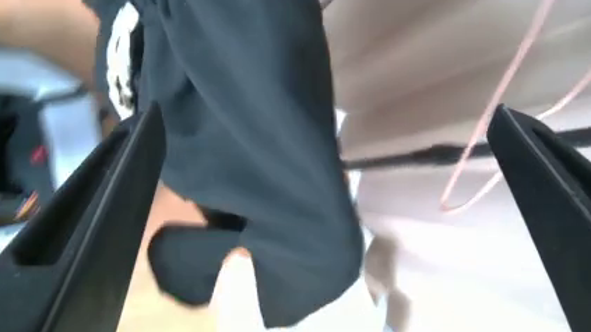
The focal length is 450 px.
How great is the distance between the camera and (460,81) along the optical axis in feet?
3.10

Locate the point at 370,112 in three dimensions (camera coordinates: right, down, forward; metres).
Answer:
(0.229, -0.165, 1.367)

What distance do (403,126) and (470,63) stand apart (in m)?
0.27

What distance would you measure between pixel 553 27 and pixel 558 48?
0.119 ft

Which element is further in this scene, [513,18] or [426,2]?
[426,2]

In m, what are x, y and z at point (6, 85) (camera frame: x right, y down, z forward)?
(-0.602, -0.167, 0.923)

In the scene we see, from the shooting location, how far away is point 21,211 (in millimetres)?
952

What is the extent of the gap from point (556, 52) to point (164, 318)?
1116 millimetres

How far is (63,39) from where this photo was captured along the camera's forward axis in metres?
1.17

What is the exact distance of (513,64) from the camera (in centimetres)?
79.6

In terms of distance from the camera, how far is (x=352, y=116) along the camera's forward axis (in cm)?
149.1

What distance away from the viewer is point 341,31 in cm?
128.3

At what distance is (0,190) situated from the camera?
93.7 cm

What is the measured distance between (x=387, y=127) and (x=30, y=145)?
86.0 cm

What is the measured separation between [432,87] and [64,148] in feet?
2.73

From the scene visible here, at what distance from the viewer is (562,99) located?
683 mm

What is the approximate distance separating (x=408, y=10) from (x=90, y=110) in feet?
2.48

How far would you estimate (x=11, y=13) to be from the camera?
113.3cm

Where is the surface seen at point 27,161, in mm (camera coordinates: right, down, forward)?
(-561, -11, 937)
